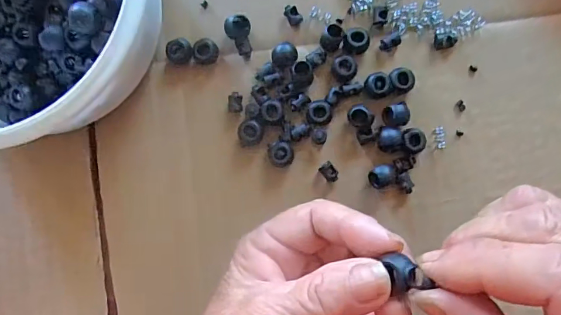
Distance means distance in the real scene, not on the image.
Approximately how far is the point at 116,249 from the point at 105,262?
0.036 feet

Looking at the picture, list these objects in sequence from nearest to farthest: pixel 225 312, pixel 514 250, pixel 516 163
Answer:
pixel 514 250
pixel 225 312
pixel 516 163

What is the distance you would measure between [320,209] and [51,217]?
7.13 inches

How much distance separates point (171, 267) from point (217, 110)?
0.337 ft

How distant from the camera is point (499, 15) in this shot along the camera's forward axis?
267mm

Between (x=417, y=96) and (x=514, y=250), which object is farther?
(x=417, y=96)

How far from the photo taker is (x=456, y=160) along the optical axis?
0.266 metres

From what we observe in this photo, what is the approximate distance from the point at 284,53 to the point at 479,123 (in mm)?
125

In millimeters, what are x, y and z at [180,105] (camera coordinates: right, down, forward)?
(-62, -32, 274)

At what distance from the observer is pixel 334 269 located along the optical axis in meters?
0.170

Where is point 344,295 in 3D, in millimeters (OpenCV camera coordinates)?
(24, 52, 165)

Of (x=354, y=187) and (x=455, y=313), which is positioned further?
(x=354, y=187)

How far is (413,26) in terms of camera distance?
26.6cm

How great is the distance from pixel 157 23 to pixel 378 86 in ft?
0.446

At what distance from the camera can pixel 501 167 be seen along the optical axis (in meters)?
0.264

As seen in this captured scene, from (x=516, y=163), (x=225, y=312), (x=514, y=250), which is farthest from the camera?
(x=516, y=163)

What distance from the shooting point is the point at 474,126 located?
266 millimetres

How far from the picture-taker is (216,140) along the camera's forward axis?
0.272 metres

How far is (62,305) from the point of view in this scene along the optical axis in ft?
0.904

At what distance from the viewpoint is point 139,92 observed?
273mm

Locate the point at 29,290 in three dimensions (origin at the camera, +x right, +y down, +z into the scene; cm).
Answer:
(-15.7, 8.4, 27.6)

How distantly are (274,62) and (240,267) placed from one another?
0.125m

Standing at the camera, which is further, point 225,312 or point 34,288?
point 34,288
